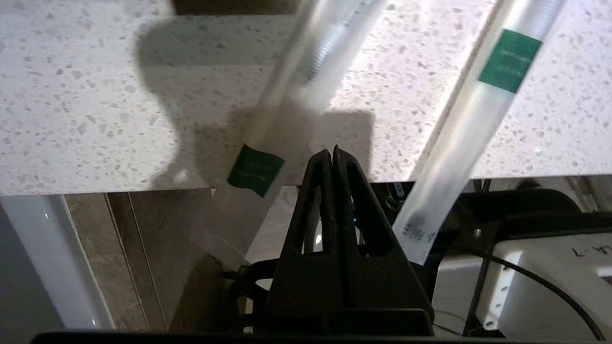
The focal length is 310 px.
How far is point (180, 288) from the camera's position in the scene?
79.2 centimetres

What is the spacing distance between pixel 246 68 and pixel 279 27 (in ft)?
0.092

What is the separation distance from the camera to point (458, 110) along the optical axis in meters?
0.191

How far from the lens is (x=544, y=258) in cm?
34.5

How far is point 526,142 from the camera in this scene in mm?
213

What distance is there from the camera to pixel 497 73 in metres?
0.178

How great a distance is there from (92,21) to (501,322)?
1.694ft

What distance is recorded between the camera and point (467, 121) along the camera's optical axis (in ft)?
0.626

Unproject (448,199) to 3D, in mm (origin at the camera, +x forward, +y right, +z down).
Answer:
(207, 94, 18)

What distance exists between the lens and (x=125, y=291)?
1.818ft

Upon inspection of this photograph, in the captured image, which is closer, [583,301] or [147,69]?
[147,69]

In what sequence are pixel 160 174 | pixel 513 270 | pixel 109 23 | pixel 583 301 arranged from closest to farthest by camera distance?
pixel 109 23
pixel 160 174
pixel 583 301
pixel 513 270

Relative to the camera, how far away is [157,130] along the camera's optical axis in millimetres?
185

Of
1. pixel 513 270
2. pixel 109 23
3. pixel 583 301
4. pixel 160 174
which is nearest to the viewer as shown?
pixel 109 23

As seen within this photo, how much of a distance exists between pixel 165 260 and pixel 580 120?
74.4 cm

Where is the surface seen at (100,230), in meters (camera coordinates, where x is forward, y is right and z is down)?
(0.499, -0.337, 0.094)

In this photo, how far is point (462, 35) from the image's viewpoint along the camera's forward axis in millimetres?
177

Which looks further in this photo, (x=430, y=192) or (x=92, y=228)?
(x=92, y=228)

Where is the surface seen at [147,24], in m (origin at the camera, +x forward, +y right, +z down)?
(0.161, -0.083, -0.077)

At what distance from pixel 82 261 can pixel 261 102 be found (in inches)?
20.12

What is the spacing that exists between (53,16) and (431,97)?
210 millimetres

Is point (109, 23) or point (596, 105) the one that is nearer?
point (109, 23)

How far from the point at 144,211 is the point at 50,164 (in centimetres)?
45.7
